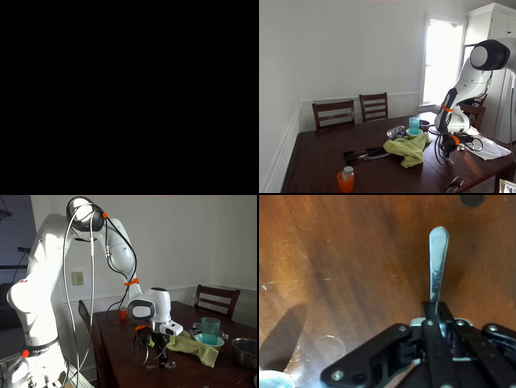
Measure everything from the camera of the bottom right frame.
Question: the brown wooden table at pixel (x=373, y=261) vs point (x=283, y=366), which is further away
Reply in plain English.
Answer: Comparing the brown wooden table at pixel (x=373, y=261) with point (x=283, y=366), the object at greater depth is point (x=283, y=366).

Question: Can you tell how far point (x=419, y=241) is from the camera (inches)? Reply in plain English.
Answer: Point (x=419, y=241) sits 6.4 in from the camera.

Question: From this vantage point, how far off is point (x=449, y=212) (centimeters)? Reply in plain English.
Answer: Relative to the camera, point (x=449, y=212) sits at a depth of 15.3 cm.

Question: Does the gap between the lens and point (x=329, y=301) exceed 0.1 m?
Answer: yes

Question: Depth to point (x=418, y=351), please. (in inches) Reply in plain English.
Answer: From the viewpoint of this photo, point (x=418, y=351) is 4.8 in away.

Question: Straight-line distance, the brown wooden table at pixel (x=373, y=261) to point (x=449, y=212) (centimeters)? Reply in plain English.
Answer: A string stretched from the brown wooden table at pixel (x=373, y=261) to point (x=449, y=212) would measure 7.3 cm.

